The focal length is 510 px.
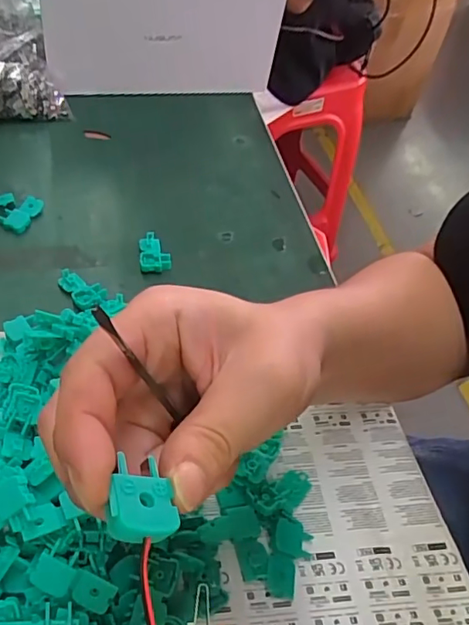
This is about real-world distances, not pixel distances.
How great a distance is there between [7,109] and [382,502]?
0.52 m

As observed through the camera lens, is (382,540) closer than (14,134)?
Yes

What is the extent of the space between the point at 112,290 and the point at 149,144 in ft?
0.73

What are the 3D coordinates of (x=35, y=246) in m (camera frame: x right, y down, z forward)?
(-0.177, -0.058, 0.442)

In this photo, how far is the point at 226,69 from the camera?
63.1cm

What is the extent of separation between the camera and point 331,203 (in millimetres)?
1363

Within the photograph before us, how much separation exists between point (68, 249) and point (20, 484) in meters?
0.25

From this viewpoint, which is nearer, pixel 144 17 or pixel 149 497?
pixel 149 497

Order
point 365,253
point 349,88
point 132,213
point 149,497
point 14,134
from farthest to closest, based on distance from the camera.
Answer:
1. point 365,253
2. point 349,88
3. point 14,134
4. point 132,213
5. point 149,497

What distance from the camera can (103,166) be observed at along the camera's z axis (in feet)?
1.73

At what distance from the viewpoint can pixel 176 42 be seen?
0.59 meters

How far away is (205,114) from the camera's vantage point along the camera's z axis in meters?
0.62

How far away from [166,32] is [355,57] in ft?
2.35

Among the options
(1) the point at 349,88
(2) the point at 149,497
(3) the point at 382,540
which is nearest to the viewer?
(2) the point at 149,497

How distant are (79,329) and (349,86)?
105.9 cm

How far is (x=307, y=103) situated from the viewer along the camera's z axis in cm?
120.0

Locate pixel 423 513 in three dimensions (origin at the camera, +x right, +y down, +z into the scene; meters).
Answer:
(0.117, 0.130, 0.341)

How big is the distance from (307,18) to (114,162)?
25.23 inches

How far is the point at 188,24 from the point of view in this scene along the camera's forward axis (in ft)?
1.91

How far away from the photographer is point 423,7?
1779 mm

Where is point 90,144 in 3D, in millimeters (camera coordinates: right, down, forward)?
(-157, -175, 552)

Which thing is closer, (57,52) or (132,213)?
(132,213)

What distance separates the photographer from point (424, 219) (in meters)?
1.76
